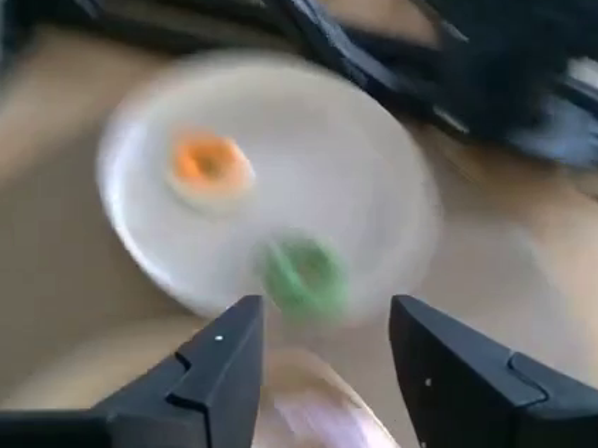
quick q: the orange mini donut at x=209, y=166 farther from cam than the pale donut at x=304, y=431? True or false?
true
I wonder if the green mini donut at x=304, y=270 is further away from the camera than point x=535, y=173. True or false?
false
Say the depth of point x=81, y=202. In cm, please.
26.8
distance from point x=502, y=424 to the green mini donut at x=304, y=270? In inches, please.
7.5
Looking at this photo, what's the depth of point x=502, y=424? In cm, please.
6.1
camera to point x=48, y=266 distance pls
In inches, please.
9.6
